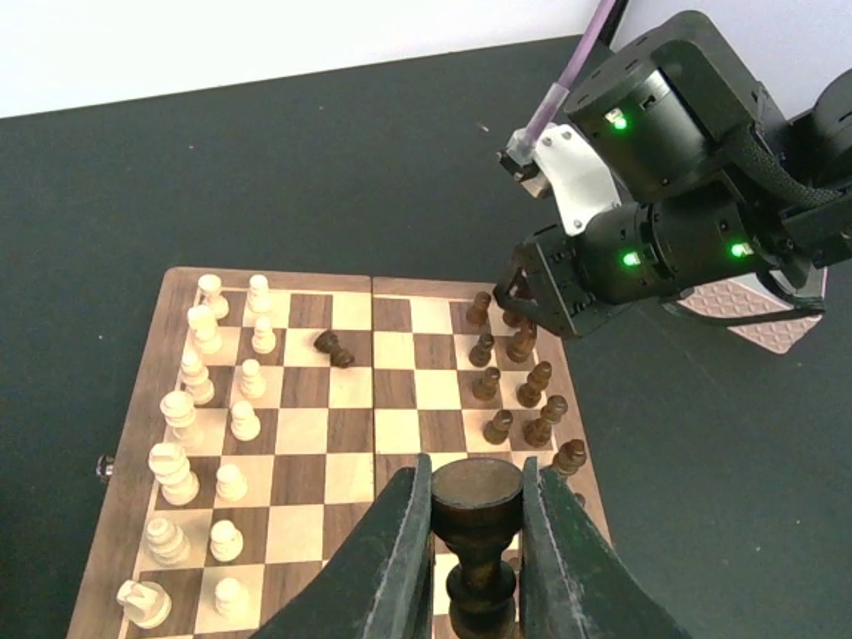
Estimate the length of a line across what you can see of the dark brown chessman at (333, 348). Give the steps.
True span ≈ 2.8 cm
Endpoints: (319, 335), (350, 365)
Span in pixels = √((350 - 319)² + (365 - 335)²) = 43 px
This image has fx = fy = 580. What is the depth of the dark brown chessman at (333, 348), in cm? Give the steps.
Depth = focal length × true span / span in pixels = 580 × 2.8 / 43 = 37.8 cm
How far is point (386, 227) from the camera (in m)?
0.51
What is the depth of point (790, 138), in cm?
26.6
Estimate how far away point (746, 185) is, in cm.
26.0
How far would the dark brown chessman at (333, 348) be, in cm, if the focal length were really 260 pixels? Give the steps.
Depth = focal length × true span / span in pixels = 260 × 2.8 / 43 = 16.9 cm
